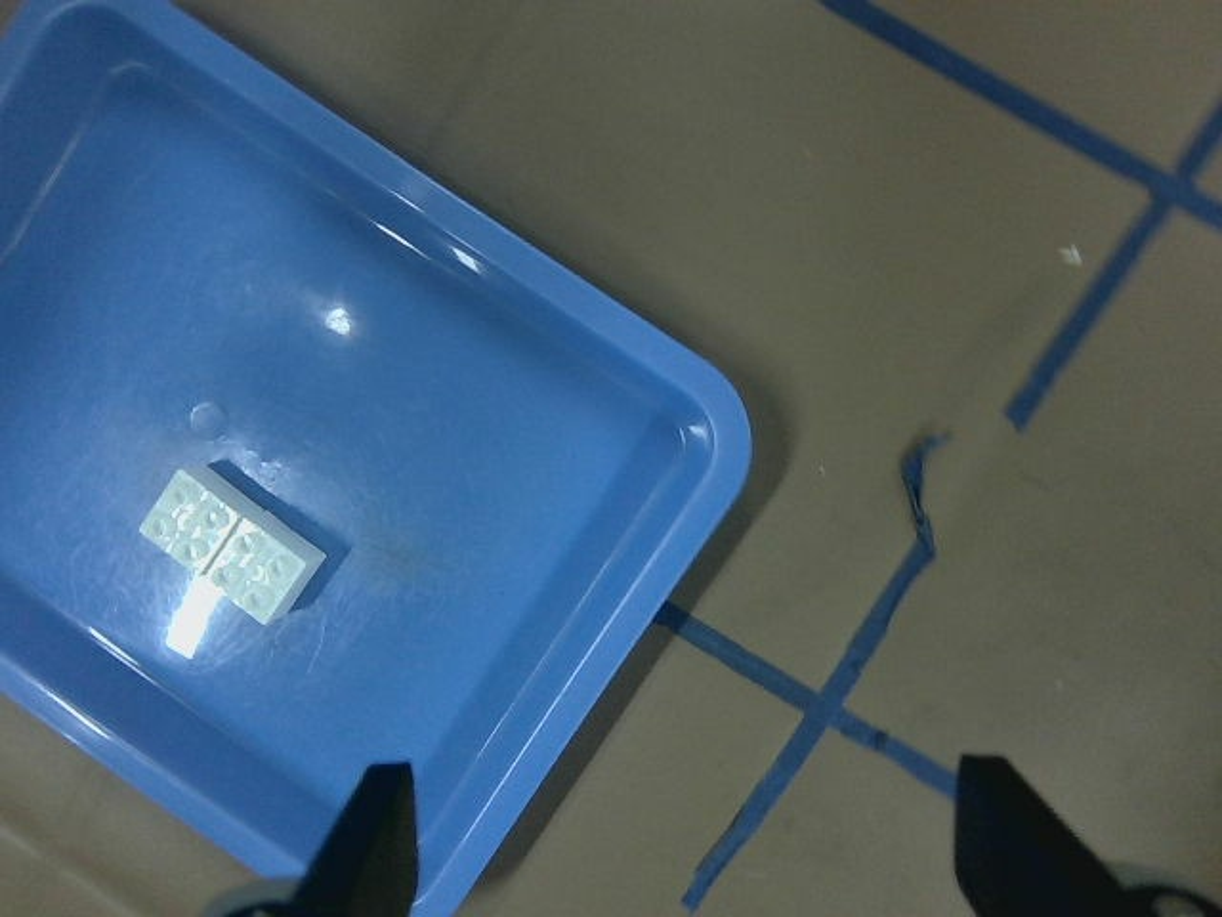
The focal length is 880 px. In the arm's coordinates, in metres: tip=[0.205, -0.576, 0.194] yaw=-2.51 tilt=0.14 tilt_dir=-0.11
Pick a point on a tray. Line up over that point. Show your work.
Tray: at (480, 383)
Going straight down, the gripper lands at: (699, 604)
Error right in the image ≈ -0.086 m
Error up in the image ≈ 0.090 m
Image right, in the arm's axes = (cos(yaw), sin(yaw)) = (cos(-2.51), sin(-2.51)) = (-0.807, -0.590)
Image up, in the arm's axes = (-sin(yaw), cos(yaw)) = (0.590, -0.807)
Move = error right × image right + error up × image up = -0.086 × (-0.807, -0.590) + 0.090 × (0.590, -0.807) = (0.123, -0.022) m
Goal = tip + move = (0.205, -0.576) + (0.123, -0.022) = (0.328, -0.598) m
Length of the move = √(0.123² + (-0.022)²) = 0.125 m
Already lined up (within 0.02 m)? 0.125 ≥ 0.02, so no
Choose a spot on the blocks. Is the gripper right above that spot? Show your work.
Blocks: at (235, 547)
Going straight down, the gripper lands at: (699, 604)
Error right in the image ≈ -0.184 m
Error up in the image ≈ 0.027 m
Image right, in the arm's axes = (cos(yaw), sin(yaw)) = (cos(-2.51), sin(-2.51)) = (-0.807, -0.590)
Image up, in the arm's axes = (-sin(yaw), cos(yaw)) = (0.590, -0.807)
Move = error right × image right + error up × image up = -0.184 × (-0.807, -0.590) + 0.027 × (0.590, -0.807) = (0.164, 0.087) m
Goal = tip + move = (0.205, -0.576) + (0.164, 0.087) = (0.369, -0.489) m
Length of the move = √(0.164² + 0.087²) = 0.186 m
Lined up (within 0.02 m)? 0.186 ≥ 0.02, so no
